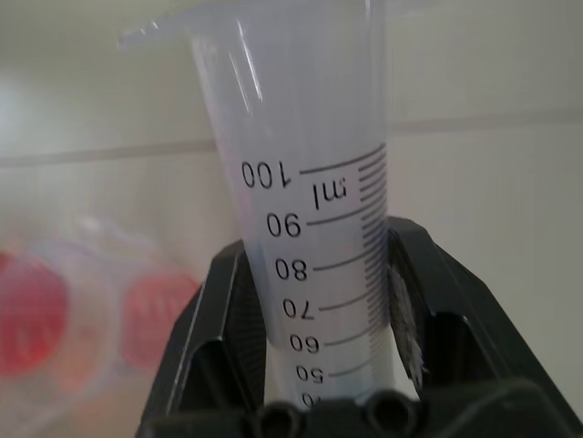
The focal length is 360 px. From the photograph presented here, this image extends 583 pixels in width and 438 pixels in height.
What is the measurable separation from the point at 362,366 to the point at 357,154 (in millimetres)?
49

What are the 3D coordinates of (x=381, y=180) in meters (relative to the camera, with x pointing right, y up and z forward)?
(0.019, 0.008, 0.071)

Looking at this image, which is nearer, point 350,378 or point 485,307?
point 485,307

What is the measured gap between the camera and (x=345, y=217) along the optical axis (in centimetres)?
6.8

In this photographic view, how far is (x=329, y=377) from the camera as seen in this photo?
82 millimetres

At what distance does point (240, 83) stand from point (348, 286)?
0.145 feet

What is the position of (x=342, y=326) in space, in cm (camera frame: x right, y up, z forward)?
(1.2, -2.3, 7.7)

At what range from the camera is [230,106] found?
6.5 cm

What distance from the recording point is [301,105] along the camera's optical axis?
6.1 cm

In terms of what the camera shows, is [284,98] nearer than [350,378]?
Yes

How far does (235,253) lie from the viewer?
8.0cm

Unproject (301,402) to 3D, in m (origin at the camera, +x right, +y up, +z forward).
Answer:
(0.003, -0.044, 0.087)

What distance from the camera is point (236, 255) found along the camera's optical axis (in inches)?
3.11

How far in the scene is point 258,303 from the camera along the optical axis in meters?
0.081

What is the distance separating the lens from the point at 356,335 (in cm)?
7.9

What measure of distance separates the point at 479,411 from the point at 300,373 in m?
0.040

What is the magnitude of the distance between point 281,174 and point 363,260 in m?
0.025

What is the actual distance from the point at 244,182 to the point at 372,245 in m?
0.029

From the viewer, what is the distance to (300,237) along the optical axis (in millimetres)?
69

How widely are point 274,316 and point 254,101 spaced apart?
4.5 centimetres
